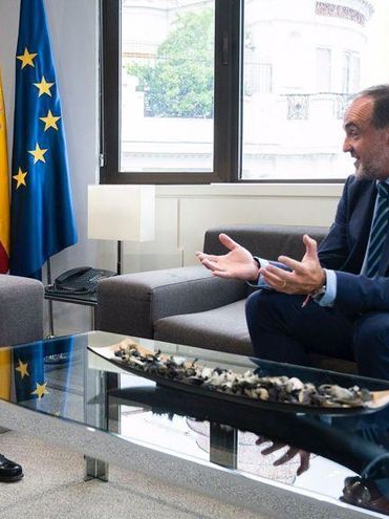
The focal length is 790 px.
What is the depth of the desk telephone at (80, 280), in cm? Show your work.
Edge pixels: (46, 291), (115, 274)
Real span parallel to the image plane ~ 33.3 cm
Span in pixels = sqrt((115 - 46)**2 + (291 - 274)**2) = 71 px
Depth = focal length * real span / span in pixels = 790 * 33.3 / 71 = 370.5 cm
